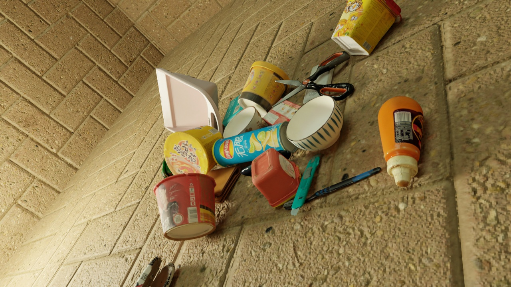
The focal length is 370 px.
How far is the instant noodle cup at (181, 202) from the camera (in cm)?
79.0
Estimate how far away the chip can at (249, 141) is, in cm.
83.9
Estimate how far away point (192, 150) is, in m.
0.894
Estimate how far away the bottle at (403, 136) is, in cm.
54.7
